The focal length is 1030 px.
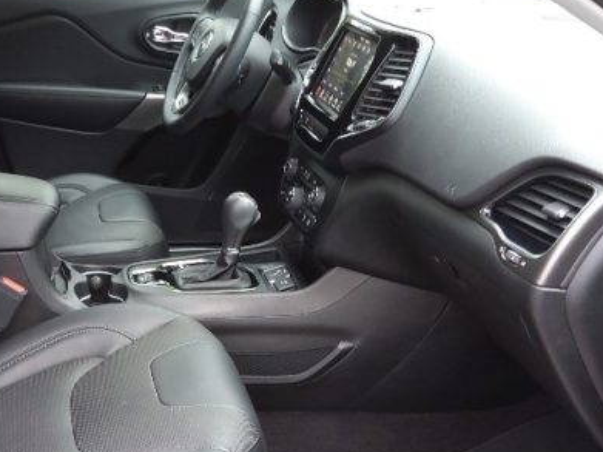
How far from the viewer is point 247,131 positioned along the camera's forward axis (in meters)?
2.77

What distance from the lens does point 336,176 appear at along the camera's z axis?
6.96 ft

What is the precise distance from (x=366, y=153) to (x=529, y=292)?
1.85 feet

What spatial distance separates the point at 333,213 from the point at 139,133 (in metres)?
1.05

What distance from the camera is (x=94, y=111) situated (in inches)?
116

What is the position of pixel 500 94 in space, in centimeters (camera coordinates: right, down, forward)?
(31, -20, 165)

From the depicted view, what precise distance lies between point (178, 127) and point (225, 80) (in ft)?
0.66

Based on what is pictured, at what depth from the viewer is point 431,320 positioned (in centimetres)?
207

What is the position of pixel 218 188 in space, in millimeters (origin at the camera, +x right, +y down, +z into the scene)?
(-230, -102, 2843)

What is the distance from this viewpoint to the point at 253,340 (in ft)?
6.70

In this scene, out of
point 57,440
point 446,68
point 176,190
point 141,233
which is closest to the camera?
point 57,440

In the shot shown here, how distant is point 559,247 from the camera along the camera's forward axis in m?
1.43

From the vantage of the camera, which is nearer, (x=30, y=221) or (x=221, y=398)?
(x=221, y=398)

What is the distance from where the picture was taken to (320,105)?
2112mm

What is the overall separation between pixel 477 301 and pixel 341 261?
1.30ft

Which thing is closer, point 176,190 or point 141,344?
point 141,344

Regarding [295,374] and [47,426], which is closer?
[47,426]

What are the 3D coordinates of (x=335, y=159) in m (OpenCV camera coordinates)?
(0.07, -0.13, 2.07)

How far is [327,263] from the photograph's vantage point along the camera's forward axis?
7.02 feet

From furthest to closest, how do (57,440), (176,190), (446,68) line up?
(176,190), (446,68), (57,440)

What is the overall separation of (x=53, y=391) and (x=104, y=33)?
66.2 inches

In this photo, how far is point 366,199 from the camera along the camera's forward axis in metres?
2.01

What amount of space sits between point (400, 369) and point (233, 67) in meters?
0.74
